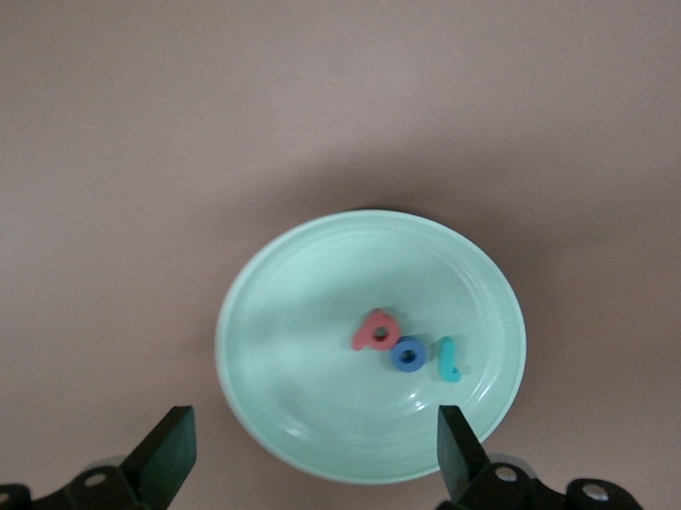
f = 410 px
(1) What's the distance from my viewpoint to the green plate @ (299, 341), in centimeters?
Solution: I'd say 28.5cm.
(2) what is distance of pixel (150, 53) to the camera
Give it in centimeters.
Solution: 24.3cm.
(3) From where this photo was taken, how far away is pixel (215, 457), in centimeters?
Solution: It's roughly 32.2cm from the lens.
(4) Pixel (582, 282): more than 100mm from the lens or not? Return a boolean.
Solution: True
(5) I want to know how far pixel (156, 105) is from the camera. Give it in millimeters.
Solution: Roughly 251mm.
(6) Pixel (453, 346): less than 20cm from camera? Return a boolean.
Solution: False
